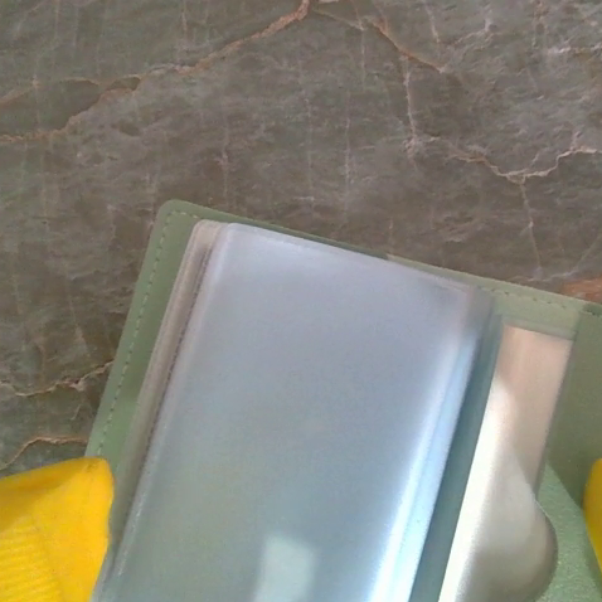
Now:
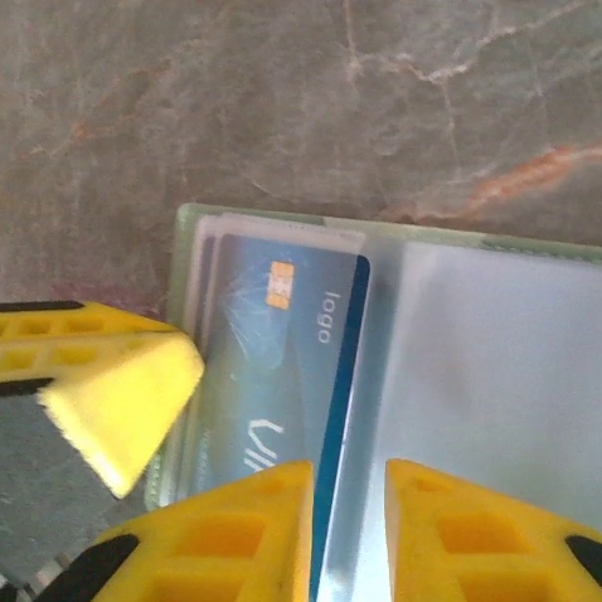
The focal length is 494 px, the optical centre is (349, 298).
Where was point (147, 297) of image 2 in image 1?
[66, 368]
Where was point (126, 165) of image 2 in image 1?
[43, 191]
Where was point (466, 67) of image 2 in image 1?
[547, 173]
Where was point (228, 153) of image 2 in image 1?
[229, 204]
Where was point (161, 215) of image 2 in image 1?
[105, 264]
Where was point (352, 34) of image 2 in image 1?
[413, 113]
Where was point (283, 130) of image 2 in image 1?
[316, 192]
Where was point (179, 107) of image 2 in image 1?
[150, 137]
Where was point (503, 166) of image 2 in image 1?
[586, 272]
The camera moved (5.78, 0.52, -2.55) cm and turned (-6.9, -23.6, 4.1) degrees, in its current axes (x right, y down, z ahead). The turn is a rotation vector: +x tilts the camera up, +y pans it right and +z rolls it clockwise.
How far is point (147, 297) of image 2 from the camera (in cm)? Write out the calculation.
Same point in image 1: (66, 368)
Lens distortion: small
With the camera's turn undone = (66, 368) rotated by (6.9, 23.6, -4.1) degrees = (300, 313)
Shift in x = 300 − 147 = 153 px
Pixels from centre = 300 − 349 = -49 px
Depth = (focal length × move right − pixels from centre × move ahead) ÷ shift = (494 × 5.78 − (-49) × (-2.55)) ÷ 153 = (2855.32 − 124.95) ÷ 153 = 2730.37 ÷ 153 = 17.8 cm
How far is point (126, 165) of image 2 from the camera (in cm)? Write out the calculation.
Same point in image 1: (43, 191)
Lens distortion: small
With the camera's turn undone = (43, 191) rotated by (6.9, 23.6, -4.1) degrees = (266, 160)
Shift in x = 266 − 126 = 140 px
Pixels from centre = 266 − 349 = -83 px
Depth = (focal length × move right − pixels from centre × move ahead) ÷ shift = (494 × 5.78 − (-83) × (-2.55)) ÷ 140 = (2855.32 − 211.65) ÷ 140 = 2643.67 ÷ 140 = 18.9 cm
